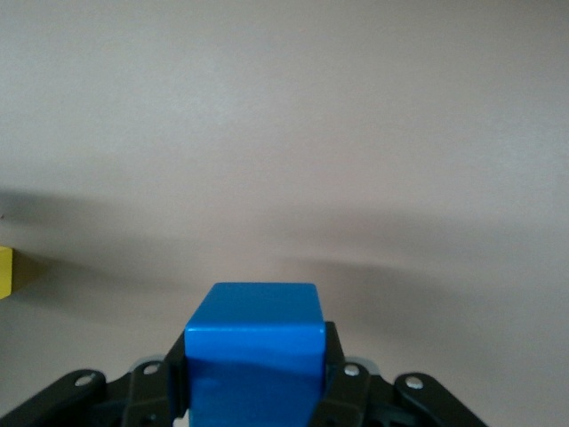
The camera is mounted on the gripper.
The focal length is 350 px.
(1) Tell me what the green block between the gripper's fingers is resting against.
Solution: The block between the gripper's fingers is blue, not green.
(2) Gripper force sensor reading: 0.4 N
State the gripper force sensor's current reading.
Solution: The gripper force sensor reads 0.4 N.
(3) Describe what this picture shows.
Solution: A black robotic gripper holds a blue block over a plain, pale grey surface, with part of a yellow object visible at the left edge.
(4) Looking at this photo, what's the depth of the point at x=151, y=64? [cm]
Solution: approximately 29.9 cm
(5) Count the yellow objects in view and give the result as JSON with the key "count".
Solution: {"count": 1}
(6) How do the point at x=74, y=377 and the yellow cube located at x=4, y=271 compare, which is closer to the camera?
Solution: the point at x=74, y=377
